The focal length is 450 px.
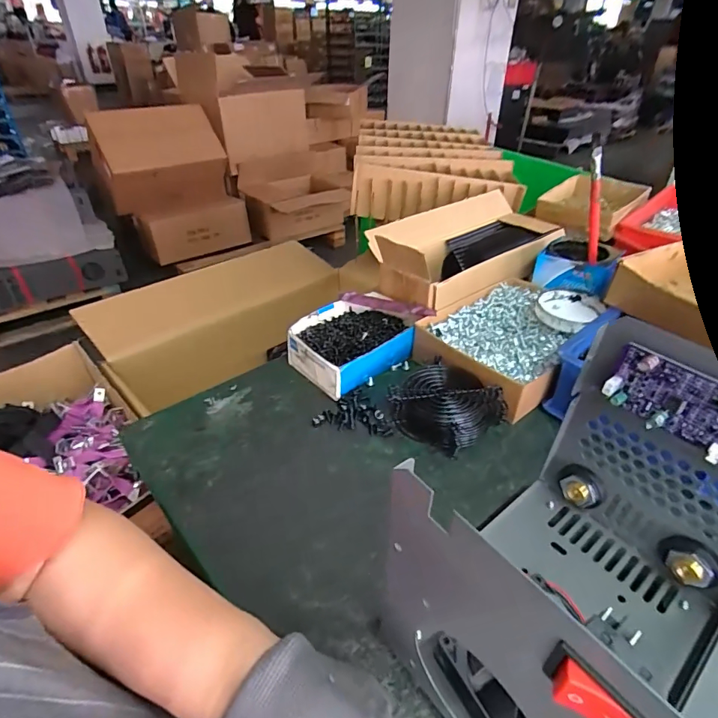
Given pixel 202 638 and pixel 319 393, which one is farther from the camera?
pixel 319 393

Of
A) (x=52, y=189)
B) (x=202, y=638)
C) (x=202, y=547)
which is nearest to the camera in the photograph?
(x=202, y=638)

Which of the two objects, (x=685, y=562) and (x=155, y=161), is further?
(x=155, y=161)

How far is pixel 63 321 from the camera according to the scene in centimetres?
194.8

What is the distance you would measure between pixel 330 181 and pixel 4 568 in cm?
271.2

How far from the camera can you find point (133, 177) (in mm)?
2012

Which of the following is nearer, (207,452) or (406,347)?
(207,452)

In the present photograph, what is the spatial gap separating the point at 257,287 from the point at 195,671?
2.555ft

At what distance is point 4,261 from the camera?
1727 mm

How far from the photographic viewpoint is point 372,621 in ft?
1.08

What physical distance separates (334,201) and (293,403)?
2078 mm

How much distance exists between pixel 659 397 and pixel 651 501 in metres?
0.10

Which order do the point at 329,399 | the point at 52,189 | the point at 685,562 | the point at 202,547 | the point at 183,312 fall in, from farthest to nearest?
the point at 52,189, the point at 183,312, the point at 329,399, the point at 202,547, the point at 685,562

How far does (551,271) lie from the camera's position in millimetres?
615

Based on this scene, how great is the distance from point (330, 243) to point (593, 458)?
2370mm

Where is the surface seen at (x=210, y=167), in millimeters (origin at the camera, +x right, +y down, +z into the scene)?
(-714, -923, 2153)

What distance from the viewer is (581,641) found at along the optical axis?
0.15 m

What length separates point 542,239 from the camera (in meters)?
0.68

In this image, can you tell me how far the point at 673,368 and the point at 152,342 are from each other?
83.2cm

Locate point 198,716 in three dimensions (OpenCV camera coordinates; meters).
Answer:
(-0.087, 0.194, 0.242)

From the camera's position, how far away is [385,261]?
0.60 metres

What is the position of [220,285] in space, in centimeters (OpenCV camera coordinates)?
(-28.4, -15.0, 91.5)

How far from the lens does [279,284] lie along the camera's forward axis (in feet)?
3.19
